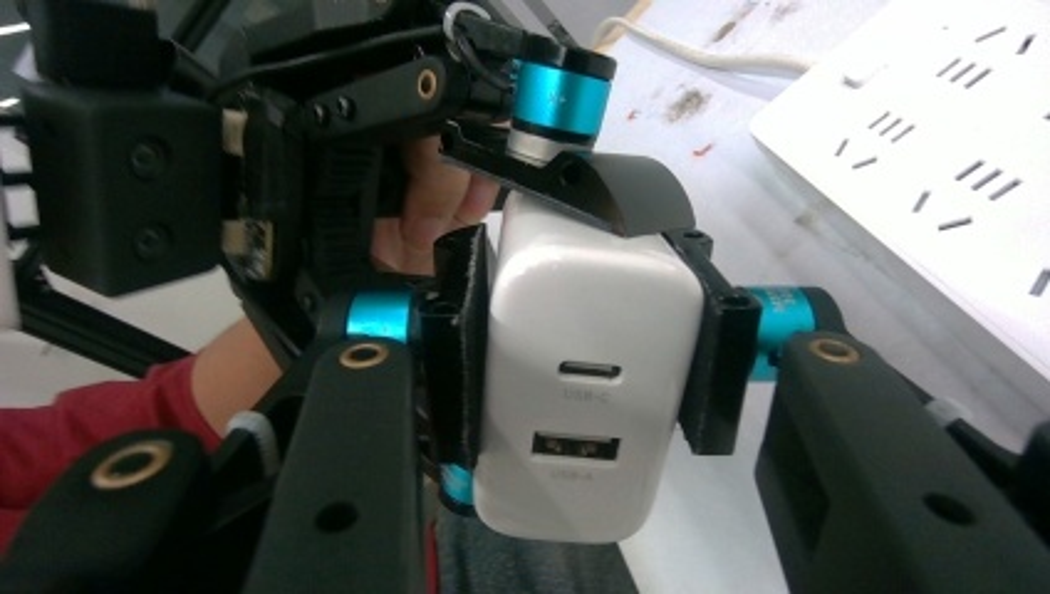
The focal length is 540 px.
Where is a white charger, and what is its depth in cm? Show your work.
Position in the image: (595, 305)
Endpoints: (488, 361), (681, 391)
Span in pixels = sqrt((681 - 488)**2 + (391 - 361)**2) = 195 px
Actual span ~ 3.1 cm
Distance from the camera = focal length * actual span / span in pixels = 540 * 3.1 / 195 = 8.6 cm
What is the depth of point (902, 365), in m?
0.171
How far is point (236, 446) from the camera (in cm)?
6.6
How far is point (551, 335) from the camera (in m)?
0.081
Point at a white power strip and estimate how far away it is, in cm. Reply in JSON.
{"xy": [910, 127], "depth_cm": 18.1}
